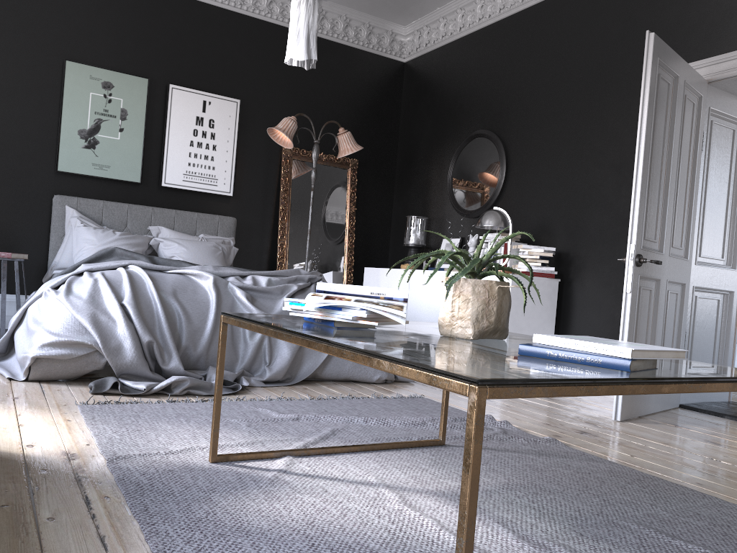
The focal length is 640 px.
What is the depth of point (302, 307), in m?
2.156
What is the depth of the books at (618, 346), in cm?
165.2
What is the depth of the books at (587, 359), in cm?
162.2
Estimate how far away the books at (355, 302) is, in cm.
210.6
